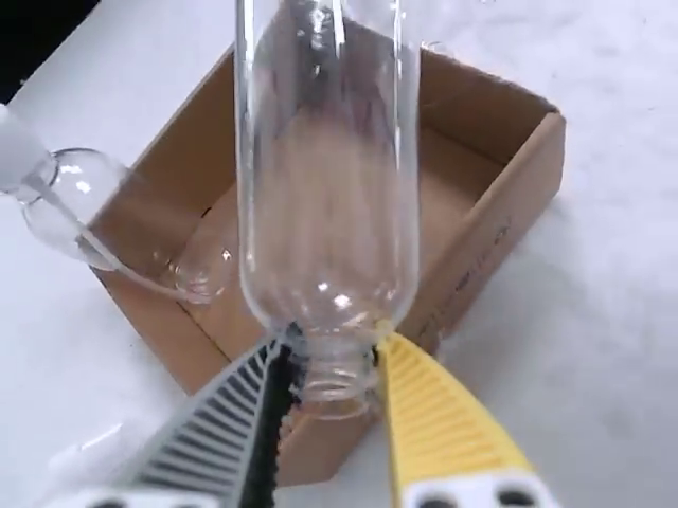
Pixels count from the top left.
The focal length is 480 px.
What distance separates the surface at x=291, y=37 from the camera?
Maybe 9.8 cm.
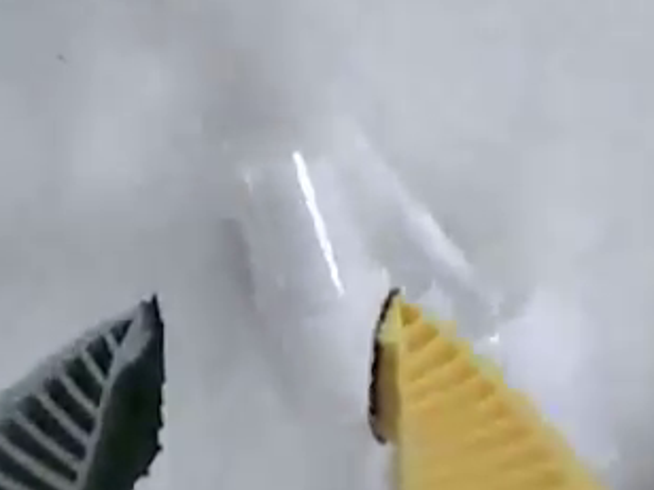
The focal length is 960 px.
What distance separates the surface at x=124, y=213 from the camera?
Maybe 15.2 cm.
